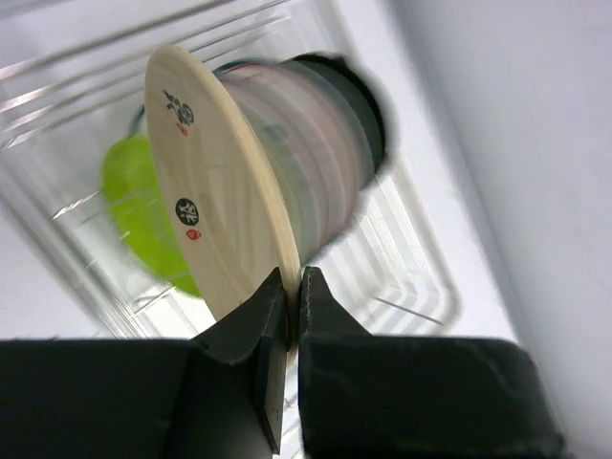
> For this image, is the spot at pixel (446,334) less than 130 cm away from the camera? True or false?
True
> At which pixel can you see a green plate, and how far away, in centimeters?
(138,206), 31 cm
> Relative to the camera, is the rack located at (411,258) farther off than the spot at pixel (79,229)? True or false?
True
